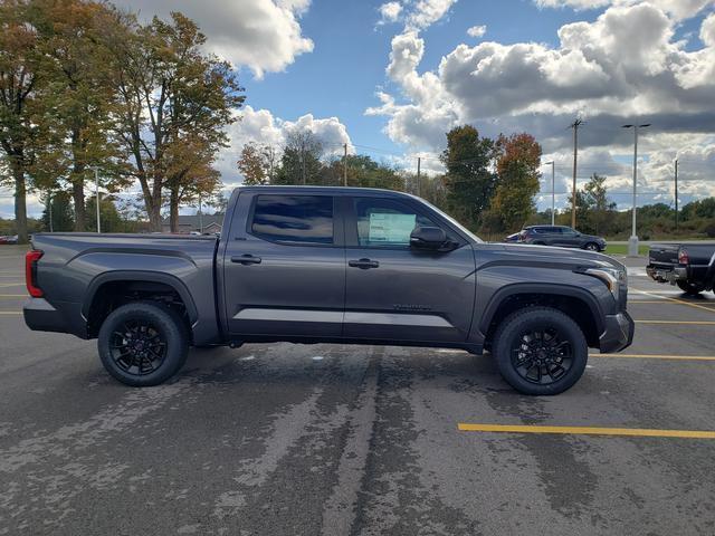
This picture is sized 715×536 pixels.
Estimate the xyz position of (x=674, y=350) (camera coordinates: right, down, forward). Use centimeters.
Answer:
(420, 109, 661)

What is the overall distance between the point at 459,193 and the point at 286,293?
5905 centimetres

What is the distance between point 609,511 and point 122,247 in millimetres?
4457

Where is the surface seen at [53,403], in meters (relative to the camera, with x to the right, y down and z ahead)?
(-2.71, 1.21, 4.43)

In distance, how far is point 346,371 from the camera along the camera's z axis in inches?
218

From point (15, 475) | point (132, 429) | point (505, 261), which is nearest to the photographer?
point (15, 475)

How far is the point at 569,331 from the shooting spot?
14.9 feet

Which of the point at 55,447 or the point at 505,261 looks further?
the point at 505,261

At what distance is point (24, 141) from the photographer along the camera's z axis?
36.8 metres

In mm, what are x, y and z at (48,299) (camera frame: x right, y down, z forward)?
(-2992, 308, 4824)

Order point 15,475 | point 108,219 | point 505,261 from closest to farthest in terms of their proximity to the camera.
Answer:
1. point 15,475
2. point 505,261
3. point 108,219

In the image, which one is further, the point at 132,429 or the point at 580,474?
the point at 132,429

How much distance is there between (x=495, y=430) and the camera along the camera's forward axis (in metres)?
3.87

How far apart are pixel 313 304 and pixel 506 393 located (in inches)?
80.5

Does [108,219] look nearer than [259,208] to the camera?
No

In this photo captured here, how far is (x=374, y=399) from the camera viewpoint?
459 centimetres

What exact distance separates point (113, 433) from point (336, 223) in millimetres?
2573

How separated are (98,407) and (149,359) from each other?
2.31 feet

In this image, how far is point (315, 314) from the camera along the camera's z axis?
4.72 metres

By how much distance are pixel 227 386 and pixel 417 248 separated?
91.3 inches

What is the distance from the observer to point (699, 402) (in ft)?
15.0

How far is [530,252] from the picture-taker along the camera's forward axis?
4.68 metres

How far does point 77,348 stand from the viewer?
648 centimetres
